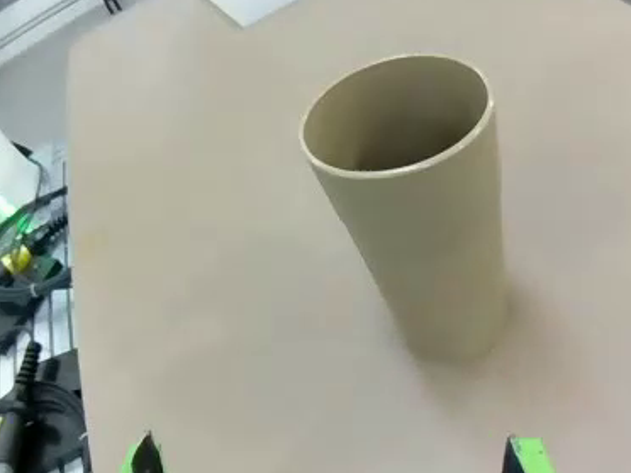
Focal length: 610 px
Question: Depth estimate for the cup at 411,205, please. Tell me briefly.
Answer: Estimated at 0.245 metres.

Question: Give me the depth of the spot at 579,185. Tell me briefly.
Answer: It's roughly 0.404 metres from the lens.

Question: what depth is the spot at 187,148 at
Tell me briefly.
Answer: The depth is 0.598 metres.

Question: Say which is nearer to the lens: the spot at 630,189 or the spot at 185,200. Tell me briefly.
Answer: That's the spot at 630,189.

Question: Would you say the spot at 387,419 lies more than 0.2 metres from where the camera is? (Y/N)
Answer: Y.

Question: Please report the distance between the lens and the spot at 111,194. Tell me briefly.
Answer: 0.590 metres from the camera.

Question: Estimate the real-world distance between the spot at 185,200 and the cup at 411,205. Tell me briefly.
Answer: They're about 0.333 metres apart.

